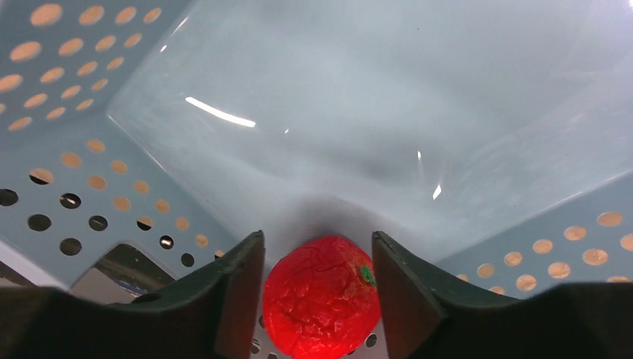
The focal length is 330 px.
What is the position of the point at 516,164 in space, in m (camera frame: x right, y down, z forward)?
(0.098, -0.010, 0.163)

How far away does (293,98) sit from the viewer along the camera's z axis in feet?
0.53

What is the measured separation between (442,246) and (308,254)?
0.08m

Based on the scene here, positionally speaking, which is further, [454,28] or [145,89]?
[145,89]

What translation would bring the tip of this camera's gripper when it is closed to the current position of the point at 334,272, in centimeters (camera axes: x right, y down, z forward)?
(0.8, 1.9, 1.7)

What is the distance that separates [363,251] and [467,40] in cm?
12.9

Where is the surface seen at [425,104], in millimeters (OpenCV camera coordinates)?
(49, -38, 155)

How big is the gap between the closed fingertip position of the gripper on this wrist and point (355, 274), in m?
0.03

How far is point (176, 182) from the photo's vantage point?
0.20 meters

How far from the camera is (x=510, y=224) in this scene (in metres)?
0.18

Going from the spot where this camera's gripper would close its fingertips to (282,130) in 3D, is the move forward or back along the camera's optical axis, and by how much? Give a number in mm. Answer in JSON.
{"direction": "forward", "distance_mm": 24}

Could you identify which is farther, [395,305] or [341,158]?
[341,158]

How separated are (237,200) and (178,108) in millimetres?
62

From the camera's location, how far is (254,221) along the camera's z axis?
0.20 metres

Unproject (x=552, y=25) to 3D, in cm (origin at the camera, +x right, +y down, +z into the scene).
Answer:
(9.5, -6.5, 13.2)

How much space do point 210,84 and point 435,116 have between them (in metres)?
0.11

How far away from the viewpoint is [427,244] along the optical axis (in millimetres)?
196

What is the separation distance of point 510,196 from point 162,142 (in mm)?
197

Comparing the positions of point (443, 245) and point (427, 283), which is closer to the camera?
point (427, 283)

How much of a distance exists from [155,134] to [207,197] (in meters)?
0.05

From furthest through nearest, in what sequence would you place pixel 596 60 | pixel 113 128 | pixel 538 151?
pixel 113 128, pixel 538 151, pixel 596 60

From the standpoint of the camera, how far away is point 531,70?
14.1 cm

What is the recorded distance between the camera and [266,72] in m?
0.16

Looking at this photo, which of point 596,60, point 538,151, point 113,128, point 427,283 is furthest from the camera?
point 113,128

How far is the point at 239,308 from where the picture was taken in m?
0.10

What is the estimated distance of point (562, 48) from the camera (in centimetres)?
13.6

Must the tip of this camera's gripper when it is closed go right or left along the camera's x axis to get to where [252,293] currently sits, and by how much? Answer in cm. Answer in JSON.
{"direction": "left", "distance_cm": 2.4}
